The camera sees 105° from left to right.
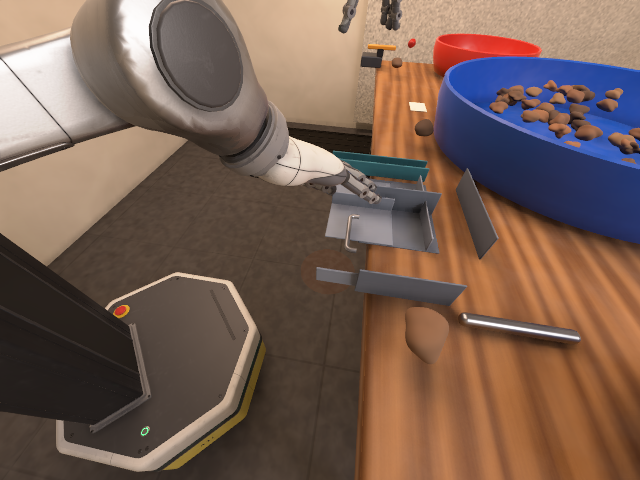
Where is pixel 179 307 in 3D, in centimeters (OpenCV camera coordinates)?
(-48.0, 23.1, 83.4)

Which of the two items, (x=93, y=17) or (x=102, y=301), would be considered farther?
(x=102, y=301)

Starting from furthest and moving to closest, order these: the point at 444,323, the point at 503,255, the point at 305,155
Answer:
the point at 503,255 → the point at 444,323 → the point at 305,155

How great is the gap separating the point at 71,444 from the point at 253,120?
91.0cm

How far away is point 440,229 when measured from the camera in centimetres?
46.1

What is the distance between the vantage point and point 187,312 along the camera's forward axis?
32.40 inches

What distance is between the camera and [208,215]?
150.9 centimetres

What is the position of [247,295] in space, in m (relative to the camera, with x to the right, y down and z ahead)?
(-0.343, 0.263, 1.154)

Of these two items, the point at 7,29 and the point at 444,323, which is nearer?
the point at 444,323

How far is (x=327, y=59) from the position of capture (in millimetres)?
2007

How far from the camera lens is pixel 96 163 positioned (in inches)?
55.11

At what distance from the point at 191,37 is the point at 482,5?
7.595 ft

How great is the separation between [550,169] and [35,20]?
1947 mm

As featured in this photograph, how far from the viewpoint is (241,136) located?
0.546 feet

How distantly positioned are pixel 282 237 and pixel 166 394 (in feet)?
2.891

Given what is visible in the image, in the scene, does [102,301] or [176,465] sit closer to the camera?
[176,465]

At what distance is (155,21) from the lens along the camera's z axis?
11.0 centimetres

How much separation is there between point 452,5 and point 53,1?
7.173 ft

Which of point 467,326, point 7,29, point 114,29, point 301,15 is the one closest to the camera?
point 114,29

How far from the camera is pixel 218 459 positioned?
771 millimetres

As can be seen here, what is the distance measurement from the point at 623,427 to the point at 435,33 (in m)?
2.247

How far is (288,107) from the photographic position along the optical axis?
7.669 feet

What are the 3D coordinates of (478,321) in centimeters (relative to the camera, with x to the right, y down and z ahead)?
(21.0, 10.8, 32.4)
